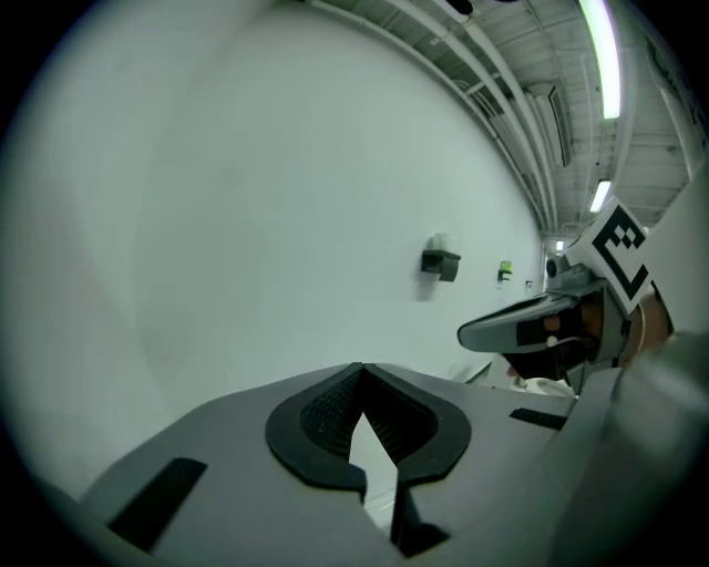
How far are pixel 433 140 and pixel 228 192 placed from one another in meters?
1.005

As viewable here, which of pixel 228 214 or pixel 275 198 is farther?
pixel 275 198

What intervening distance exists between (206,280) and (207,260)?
0.179 ft

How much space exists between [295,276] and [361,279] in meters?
0.231

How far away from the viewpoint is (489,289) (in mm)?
1182

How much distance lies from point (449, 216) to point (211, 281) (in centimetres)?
105.9

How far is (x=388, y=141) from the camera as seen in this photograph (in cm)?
58.8

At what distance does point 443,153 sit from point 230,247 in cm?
111.9

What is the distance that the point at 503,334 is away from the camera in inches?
4.18

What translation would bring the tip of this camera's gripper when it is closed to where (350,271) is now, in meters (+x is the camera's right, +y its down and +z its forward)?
(-0.039, -0.085, 0.465)

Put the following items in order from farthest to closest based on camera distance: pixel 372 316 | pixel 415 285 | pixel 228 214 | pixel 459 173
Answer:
pixel 459 173 → pixel 415 285 → pixel 372 316 → pixel 228 214

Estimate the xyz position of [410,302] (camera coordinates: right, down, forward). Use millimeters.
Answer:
(228, 99, 732)

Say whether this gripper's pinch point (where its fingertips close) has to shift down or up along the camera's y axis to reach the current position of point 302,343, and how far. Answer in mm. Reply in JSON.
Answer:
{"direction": "down", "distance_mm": 154}

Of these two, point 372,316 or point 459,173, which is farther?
point 459,173

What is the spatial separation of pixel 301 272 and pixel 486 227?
4.411 ft

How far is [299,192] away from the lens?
462mm

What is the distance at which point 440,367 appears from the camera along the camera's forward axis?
0.940m

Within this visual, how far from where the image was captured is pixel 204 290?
36.3cm

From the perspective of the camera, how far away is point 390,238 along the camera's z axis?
2.104 ft

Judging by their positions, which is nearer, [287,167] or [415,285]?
[287,167]

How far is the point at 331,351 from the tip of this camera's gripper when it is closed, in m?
0.515

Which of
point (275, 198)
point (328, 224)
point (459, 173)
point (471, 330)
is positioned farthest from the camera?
point (459, 173)

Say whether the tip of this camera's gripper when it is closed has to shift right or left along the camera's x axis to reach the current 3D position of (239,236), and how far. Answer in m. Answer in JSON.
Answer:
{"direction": "left", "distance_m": 0.339}

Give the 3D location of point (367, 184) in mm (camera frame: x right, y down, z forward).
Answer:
(28, -356, 567)

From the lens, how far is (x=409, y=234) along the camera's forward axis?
0.686m

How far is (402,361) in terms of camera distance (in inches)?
29.75

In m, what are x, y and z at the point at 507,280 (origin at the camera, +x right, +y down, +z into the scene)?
(1.601, -0.003, 1.465)
